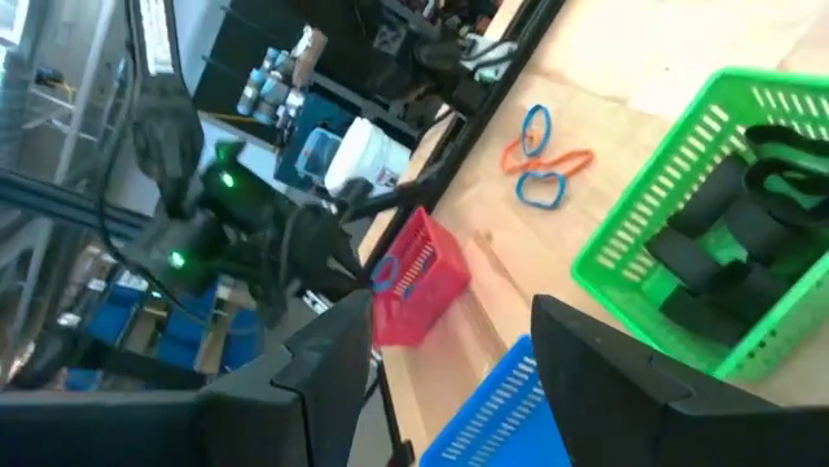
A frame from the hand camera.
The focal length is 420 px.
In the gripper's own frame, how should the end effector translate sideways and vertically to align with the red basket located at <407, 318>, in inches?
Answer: Move the gripper 0.8in to the left and 7.9in down.
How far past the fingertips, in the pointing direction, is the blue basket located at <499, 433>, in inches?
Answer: Looks like 6.4in.
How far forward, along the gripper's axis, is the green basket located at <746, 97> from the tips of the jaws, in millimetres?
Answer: It's 156mm.
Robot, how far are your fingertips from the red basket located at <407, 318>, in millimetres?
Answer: I'd put it at 379mm.
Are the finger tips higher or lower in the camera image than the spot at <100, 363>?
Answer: In the camera image, the finger tips appear higher than the spot at <100, 363>.
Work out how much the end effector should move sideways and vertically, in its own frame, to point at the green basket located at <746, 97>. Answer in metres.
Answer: You'd move 0.180m to the right and 0.046m up.
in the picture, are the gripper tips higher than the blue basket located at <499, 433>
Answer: Yes.
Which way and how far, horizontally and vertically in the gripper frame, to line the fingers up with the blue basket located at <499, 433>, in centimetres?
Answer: You'd move 5.7cm to the right and 21.1cm down.
